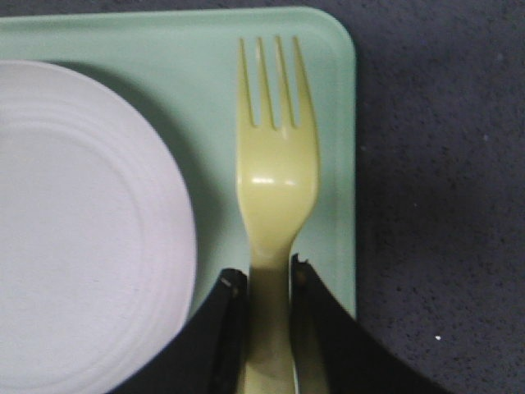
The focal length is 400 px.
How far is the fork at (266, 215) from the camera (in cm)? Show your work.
True span ~ 1.8 cm
Endpoints: (242, 215), (308, 215)
Apparent span = 308 - 242 = 66 px
Distance from the camera = focal length * true span / apparent span = 400 * 1.8 / 66 = 10.9 cm
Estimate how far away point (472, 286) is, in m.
0.239
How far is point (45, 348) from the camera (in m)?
0.247
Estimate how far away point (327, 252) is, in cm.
24.1
